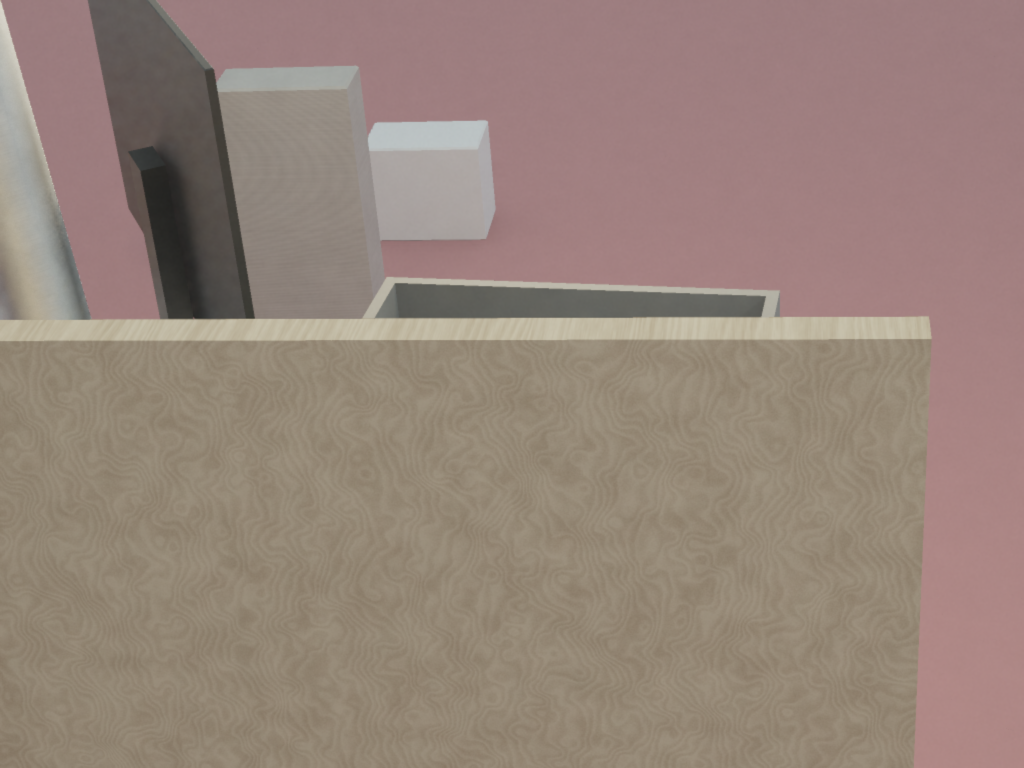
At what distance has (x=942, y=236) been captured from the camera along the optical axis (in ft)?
11.948

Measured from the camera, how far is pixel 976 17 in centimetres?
466.2

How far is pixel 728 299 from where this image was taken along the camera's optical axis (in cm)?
183.8

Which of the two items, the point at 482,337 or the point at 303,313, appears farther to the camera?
the point at 303,313

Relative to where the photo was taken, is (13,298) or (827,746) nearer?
(827,746)

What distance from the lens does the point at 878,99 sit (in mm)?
4257

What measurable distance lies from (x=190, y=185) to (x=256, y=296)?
56.86 inches

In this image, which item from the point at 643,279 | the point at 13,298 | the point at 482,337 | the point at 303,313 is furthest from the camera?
the point at 643,279

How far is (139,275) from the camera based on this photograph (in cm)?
376.2

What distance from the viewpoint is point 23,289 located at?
1558 millimetres

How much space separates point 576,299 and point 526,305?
0.172 ft

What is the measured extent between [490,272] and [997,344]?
3.208ft

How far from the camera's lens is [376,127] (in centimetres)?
380.4

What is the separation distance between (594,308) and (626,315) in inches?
1.29

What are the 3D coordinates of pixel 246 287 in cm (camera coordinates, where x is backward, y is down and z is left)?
(-161.5, -8.3, 22.8)

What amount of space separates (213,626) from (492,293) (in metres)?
0.988

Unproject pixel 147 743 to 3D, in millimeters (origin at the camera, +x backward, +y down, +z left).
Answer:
(-983, 188, 191)

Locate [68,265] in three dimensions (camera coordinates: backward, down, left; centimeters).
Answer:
(-157.7, -9.9, 37.2)

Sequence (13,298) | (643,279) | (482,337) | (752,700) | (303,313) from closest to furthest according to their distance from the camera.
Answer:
(482,337), (752,700), (13,298), (303,313), (643,279)

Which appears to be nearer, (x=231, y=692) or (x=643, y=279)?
(x=231, y=692)

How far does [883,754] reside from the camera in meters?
0.922

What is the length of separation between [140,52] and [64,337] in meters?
0.979

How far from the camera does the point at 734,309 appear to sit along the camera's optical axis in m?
1.842
